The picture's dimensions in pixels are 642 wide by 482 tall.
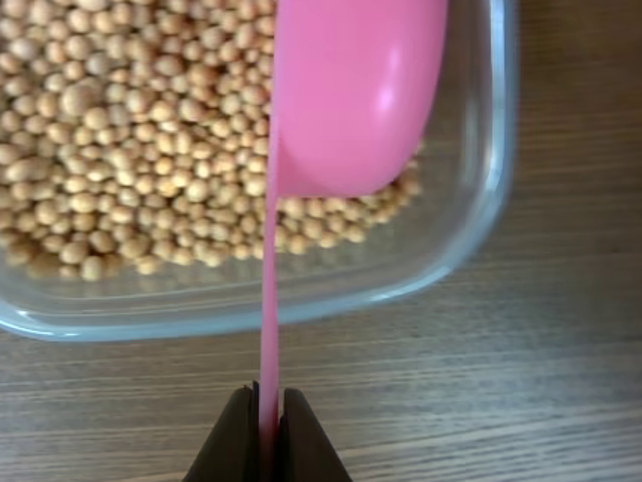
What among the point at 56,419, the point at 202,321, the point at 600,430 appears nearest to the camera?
the point at 202,321

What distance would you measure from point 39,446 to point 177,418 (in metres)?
0.063

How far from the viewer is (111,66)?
0.463ft

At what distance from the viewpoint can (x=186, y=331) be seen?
0.131 metres

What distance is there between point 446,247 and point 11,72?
13.1 centimetres

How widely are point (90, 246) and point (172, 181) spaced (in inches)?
1.30

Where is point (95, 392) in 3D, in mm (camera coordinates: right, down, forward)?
(-100, 67, 205)

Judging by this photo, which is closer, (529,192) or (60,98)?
(60,98)

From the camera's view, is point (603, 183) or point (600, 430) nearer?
point (603, 183)

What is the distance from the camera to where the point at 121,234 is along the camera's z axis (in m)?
0.149

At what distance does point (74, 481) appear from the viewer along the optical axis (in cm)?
21.3

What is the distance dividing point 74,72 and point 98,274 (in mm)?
60

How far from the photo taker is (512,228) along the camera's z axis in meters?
0.223

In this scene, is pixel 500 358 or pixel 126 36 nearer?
pixel 126 36

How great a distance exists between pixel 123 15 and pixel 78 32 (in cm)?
1.4

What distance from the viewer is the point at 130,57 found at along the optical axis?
14.2 cm

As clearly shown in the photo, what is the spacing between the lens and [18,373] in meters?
0.196

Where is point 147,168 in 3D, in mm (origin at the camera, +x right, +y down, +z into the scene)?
(-57, -24, 152)

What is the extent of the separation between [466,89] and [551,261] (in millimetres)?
122

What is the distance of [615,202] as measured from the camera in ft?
0.754

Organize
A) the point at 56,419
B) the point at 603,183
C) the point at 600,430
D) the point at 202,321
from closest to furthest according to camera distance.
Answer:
1. the point at 202,321
2. the point at 56,419
3. the point at 603,183
4. the point at 600,430

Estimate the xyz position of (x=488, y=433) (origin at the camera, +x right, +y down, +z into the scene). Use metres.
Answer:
(0.081, 0.094, 0.248)

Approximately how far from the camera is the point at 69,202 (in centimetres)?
14.0
